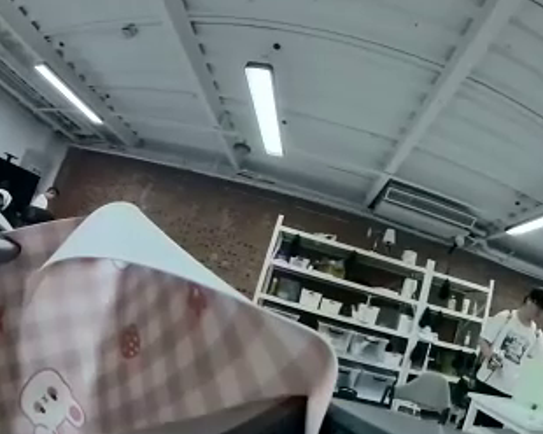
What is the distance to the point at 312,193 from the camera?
11.905ft

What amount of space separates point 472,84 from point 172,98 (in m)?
3.057

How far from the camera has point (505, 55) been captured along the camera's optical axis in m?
1.247

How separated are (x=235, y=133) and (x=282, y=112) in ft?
2.640

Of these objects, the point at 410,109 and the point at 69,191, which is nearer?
the point at 410,109

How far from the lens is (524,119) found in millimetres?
1566

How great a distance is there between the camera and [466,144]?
215.5 cm

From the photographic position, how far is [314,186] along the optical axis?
11.985 feet

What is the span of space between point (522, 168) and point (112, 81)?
464.6 centimetres

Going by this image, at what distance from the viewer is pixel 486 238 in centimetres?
284.5

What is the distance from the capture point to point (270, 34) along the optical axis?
192.6cm

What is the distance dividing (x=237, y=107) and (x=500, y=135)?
2.663 meters

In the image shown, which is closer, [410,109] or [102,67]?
[410,109]

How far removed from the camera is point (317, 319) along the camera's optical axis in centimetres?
275.1

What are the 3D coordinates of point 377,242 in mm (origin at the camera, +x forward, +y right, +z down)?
(3193, 1344, 296)

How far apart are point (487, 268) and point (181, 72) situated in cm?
440.3

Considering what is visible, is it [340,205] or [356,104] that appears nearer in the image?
[356,104]

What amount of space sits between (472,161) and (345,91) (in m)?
1.494

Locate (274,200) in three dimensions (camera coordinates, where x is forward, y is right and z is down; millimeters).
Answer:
(3616, 33, -227)

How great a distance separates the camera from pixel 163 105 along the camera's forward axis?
3.352m

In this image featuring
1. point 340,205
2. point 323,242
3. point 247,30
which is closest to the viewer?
point 247,30

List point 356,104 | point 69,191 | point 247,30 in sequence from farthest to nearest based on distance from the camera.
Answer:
point 69,191 → point 356,104 → point 247,30

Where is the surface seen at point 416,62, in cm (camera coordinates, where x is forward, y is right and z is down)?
(167.4, 98.8, -116.5)
